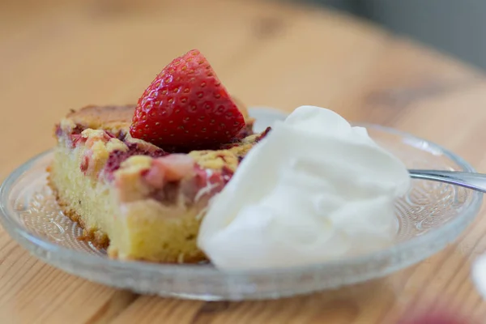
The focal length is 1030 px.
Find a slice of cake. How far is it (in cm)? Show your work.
Pixel: (146, 171)
Opposite edges: (84, 231), (225, 90)
Size in the image = √((225 − 84)² + (231 − 90)²) = 199 px
Physical size ≈ 6.6 cm
Distance from the camera = focal length × physical size / size in the image = 1030 × 6.6 / 199 = 34.2 cm
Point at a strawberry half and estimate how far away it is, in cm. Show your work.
Pixel: (186, 107)
Opposite edges: (134, 113), (234, 102)
Size in the image = √((234 − 134)² + (113 − 102)²) = 101 px
Physical size ≈ 3.3 cm
Distance from the camera = focal length × physical size / size in the image = 1030 × 3.3 / 101 = 33.7 cm
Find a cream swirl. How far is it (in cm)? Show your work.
Pixel: (304, 197)
Opposite edges: (198, 242), (397, 158)
Size in the image = √((397 − 198)² + (242 − 158)²) = 216 px
Physical size ≈ 6.6 cm
Distance from the camera = focal length × physical size / size in the image = 1030 × 6.6 / 216 = 31.5 cm
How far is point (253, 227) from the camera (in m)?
0.302
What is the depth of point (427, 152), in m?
0.389
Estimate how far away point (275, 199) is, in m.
0.308
